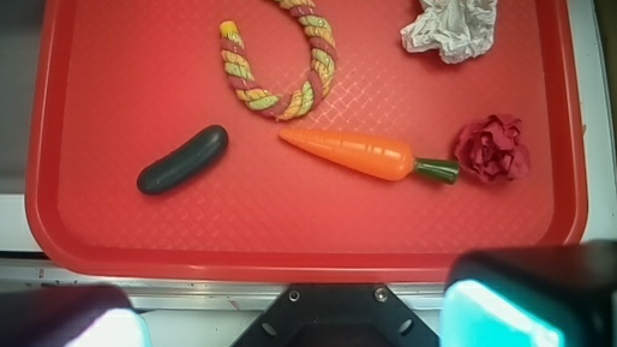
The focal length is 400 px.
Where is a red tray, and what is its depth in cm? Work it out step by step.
Pixel: (91, 215)
Endpoints: (36, 88), (575, 88)
Apparent size = 575 - 36 = 539 px
Real size ≈ 39.1 cm
Distance from the camera = focal length × real size / apparent size = 400 × 39.1 / 539 = 29.0 cm
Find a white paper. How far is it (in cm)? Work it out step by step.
Pixel: (453, 21)
Endpoints: (418, 16), (495, 29)
Apparent size = √((495 - 418)² + (29 - 16)²) = 78 px
Real size ≈ 5.2 cm
Distance from the camera = focal length × real size / apparent size = 400 × 5.2 / 78 = 26.7 cm
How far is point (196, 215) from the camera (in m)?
0.274
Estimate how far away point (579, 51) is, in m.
0.306
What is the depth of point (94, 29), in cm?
29.0
